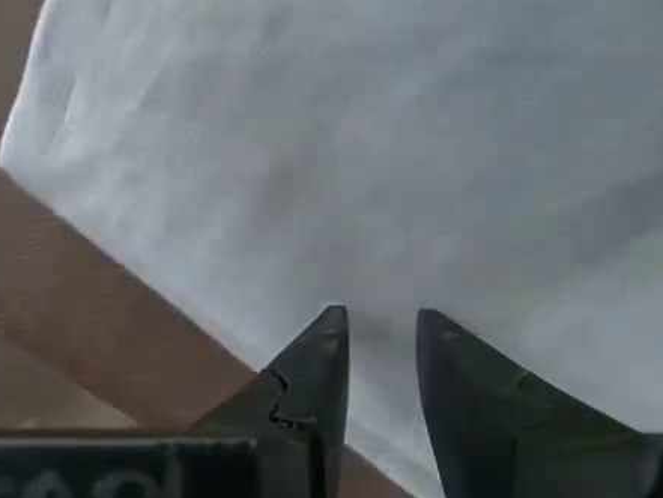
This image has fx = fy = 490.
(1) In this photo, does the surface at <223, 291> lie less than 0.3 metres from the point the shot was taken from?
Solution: Yes
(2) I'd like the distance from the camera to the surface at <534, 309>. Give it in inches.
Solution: Approximately 4.5 inches
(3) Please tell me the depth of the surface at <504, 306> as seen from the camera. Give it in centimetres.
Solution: Approximately 11.6 centimetres
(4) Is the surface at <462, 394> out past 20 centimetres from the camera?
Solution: No
